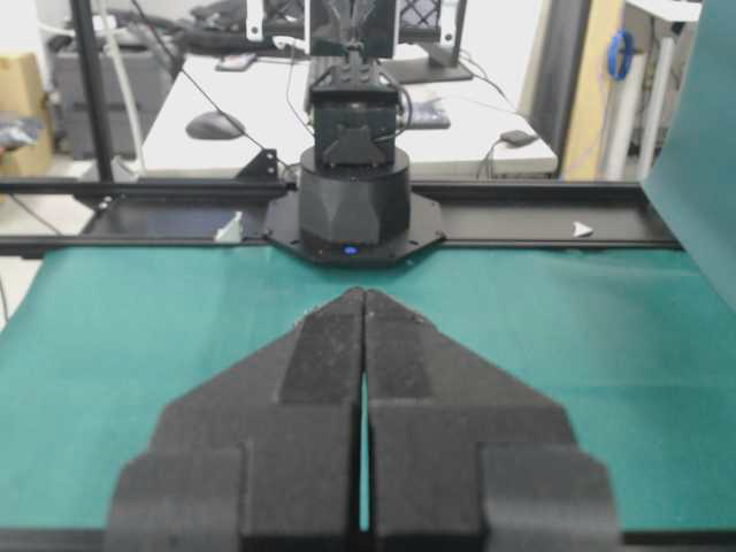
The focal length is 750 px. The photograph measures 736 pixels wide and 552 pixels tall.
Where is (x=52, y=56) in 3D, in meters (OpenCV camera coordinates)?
(-1.288, -0.953, 3.093)

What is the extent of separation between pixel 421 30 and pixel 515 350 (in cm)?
44.3

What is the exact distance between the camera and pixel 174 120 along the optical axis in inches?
47.12

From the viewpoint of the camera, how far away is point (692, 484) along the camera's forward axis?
51.9 cm

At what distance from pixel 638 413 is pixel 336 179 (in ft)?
1.195

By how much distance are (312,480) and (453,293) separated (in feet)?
2.183

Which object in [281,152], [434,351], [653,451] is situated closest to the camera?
[434,351]

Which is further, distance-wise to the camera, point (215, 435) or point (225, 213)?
point (225, 213)

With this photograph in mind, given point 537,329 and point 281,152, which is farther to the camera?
point 281,152

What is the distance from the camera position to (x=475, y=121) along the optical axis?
3.989 ft

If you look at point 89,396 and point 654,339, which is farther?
point 654,339

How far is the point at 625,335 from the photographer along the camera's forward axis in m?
0.681

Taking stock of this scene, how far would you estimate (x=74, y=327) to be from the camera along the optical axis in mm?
676

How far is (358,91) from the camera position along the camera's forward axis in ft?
2.404

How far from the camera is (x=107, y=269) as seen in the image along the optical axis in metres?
0.768

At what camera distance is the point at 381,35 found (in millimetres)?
746

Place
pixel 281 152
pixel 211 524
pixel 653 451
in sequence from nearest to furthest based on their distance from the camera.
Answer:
pixel 211 524 < pixel 653 451 < pixel 281 152

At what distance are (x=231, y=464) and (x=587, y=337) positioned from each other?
63.3 centimetres

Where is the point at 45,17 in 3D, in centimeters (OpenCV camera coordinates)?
(-131.6, -111.5, 309.0)

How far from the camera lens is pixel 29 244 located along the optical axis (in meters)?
0.805

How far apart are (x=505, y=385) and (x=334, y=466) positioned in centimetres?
2.9

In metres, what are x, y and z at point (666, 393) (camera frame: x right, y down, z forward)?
(0.246, 0.087, 0.607)

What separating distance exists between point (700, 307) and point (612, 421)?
8.59 inches
